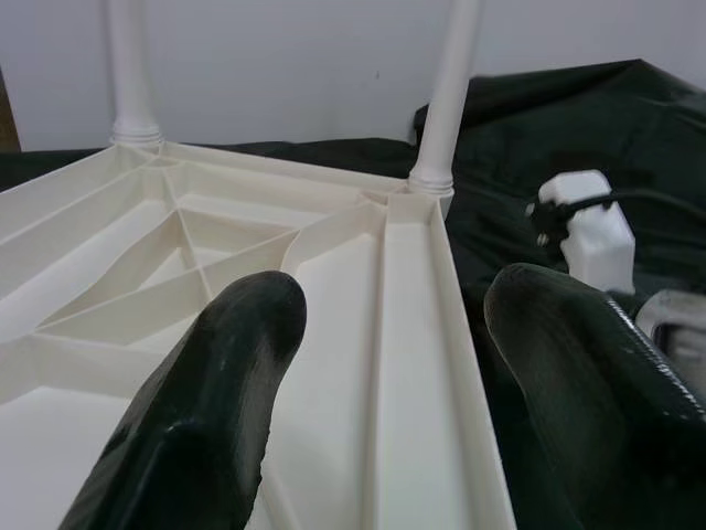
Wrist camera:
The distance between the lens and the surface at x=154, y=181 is 0.400 m.
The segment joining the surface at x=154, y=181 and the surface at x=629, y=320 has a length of 0.408 m.
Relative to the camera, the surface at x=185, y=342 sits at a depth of 0.069 m.
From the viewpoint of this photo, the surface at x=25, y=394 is 0.202 m away.
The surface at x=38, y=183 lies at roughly 0.313 m from the camera.
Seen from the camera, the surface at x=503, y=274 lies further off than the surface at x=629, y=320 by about 0.028 m.
